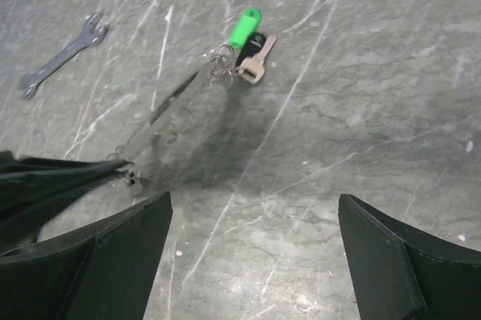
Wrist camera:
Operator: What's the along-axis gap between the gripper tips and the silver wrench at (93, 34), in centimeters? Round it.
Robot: 35 cm
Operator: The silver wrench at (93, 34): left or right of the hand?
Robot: Left
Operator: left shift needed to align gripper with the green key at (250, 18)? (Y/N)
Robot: Y
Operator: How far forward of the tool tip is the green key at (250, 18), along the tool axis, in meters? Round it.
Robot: 0.24 m
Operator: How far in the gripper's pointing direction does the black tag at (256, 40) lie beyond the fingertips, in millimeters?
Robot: 216 mm
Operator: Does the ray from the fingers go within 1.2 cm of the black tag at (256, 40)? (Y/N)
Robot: N
